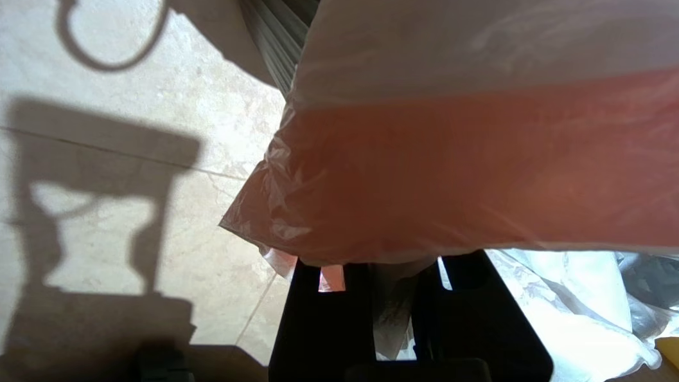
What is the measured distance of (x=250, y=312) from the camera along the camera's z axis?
56.6cm

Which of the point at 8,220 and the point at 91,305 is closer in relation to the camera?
the point at 8,220

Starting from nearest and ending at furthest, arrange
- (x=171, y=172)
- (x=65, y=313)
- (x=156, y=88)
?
1. (x=156, y=88)
2. (x=171, y=172)
3. (x=65, y=313)

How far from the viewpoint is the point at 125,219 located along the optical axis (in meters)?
0.414

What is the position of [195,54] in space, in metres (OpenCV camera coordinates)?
(-0.119, -0.112, 0.341)

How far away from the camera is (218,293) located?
1.713 feet

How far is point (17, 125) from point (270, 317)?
1.246 ft

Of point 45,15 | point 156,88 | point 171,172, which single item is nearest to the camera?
point 45,15

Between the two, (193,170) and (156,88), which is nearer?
(156,88)

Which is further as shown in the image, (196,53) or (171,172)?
(171,172)

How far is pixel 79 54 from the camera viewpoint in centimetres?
31.4

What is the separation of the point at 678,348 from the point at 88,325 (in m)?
0.790

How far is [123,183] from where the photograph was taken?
0.390 meters

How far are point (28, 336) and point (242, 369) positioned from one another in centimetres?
28.7

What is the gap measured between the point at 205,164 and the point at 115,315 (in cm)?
23.1

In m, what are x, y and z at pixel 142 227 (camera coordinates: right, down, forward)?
(-0.202, 0.037, 0.426)

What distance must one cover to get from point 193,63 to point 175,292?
0.925ft

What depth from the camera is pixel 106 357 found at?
52.6 centimetres

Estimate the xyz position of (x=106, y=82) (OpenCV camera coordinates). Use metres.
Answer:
(-0.187, -0.087, 0.332)

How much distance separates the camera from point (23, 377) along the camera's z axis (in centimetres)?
50.1

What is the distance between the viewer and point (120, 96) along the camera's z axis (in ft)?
1.123

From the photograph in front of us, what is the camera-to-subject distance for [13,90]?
1.031 ft

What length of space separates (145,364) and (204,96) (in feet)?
1.101
